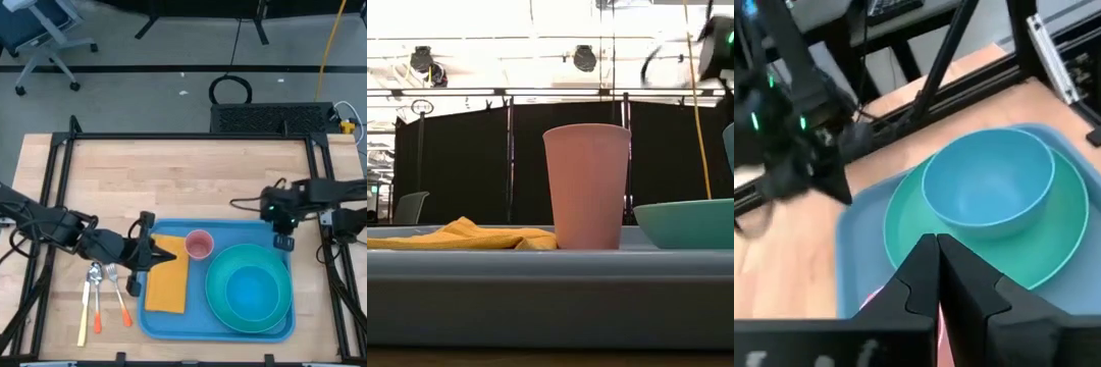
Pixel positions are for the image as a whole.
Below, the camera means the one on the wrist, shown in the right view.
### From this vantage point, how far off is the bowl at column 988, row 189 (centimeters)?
42 centimeters

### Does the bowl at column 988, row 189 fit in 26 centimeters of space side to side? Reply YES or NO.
YES

